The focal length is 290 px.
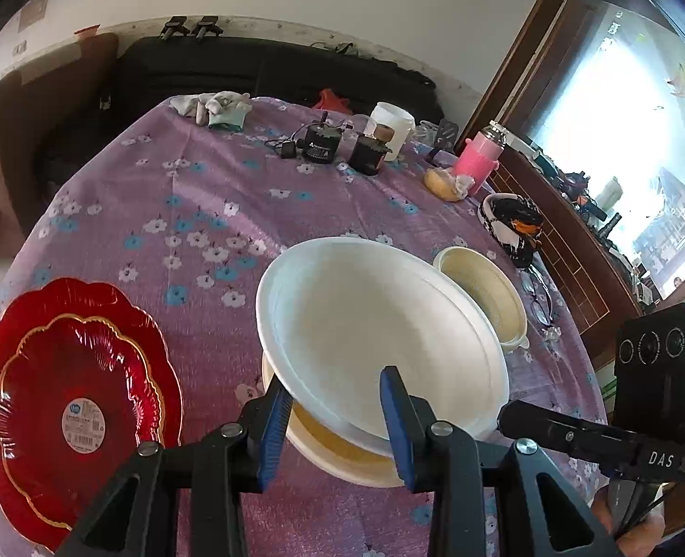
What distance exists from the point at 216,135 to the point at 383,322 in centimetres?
44.4

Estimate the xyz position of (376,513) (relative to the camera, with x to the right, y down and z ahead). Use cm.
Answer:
(2.7, 17.6, 16.2)

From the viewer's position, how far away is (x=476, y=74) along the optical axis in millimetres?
1390

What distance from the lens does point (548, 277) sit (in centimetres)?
48.1

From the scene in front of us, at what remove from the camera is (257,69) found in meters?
1.114

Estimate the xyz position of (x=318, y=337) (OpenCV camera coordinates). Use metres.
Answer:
(-0.013, 0.033, 0.160)

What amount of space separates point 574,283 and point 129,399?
124.2 cm

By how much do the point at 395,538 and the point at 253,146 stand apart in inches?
21.47

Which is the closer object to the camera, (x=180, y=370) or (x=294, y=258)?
(x=294, y=258)

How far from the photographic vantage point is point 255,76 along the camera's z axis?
112.8 centimetres

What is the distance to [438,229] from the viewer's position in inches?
17.35

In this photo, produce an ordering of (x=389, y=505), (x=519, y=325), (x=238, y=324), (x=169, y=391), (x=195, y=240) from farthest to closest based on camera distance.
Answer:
(x=519, y=325)
(x=195, y=240)
(x=238, y=324)
(x=389, y=505)
(x=169, y=391)

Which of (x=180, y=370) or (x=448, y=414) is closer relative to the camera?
(x=448, y=414)

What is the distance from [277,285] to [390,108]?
20.22 inches

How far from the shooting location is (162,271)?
0.237m

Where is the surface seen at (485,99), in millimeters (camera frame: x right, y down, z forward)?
(859, -1098, 1342)

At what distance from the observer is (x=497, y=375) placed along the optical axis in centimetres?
14.7

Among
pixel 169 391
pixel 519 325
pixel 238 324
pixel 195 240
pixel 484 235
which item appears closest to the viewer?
pixel 169 391

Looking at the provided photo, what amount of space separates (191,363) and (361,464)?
5.98 inches

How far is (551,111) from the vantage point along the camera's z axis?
110.0 cm

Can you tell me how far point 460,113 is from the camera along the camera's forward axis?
5.306 ft

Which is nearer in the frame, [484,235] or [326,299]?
[326,299]

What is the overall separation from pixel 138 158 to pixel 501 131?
0.680 metres
